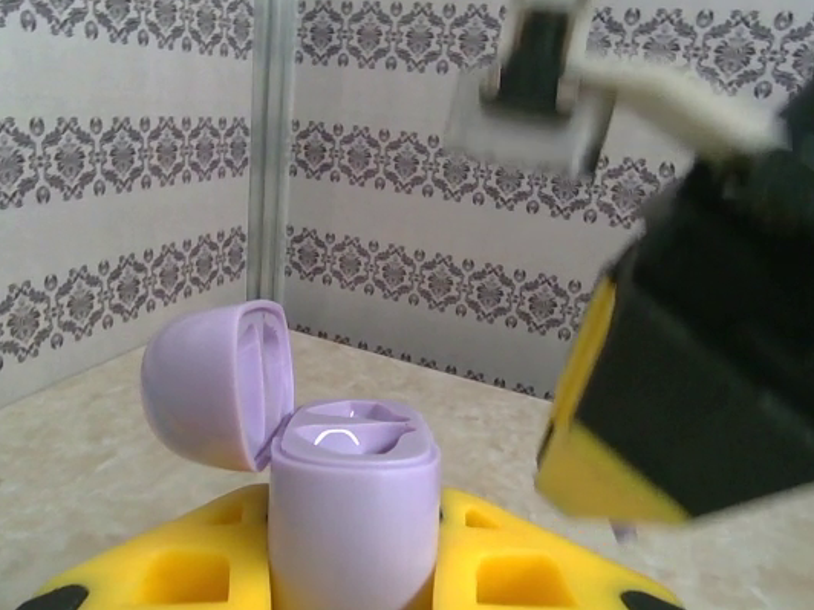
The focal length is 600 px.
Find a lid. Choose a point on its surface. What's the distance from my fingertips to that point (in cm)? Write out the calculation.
Where the fingertips would meet: at (352, 525), depth ~ 9.4 cm
Lid: at (216, 370), depth ~ 7.5 cm
Ahead = object depth - fingertip depth = 7.5 - 9.4 = -1.9 cm
Right of the fingertips ~ -1.7 cm
Down from the fingertips ~ -2.6 cm
Straight-line distance = sqrt(ahead**2 + right**2 + down**2) = sqrt((-1.9)**2 + (-1.7)**2 + (-2.6)**2) = 3.6 cm
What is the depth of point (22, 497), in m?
0.405
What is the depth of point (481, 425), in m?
0.548
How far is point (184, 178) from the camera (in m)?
0.653
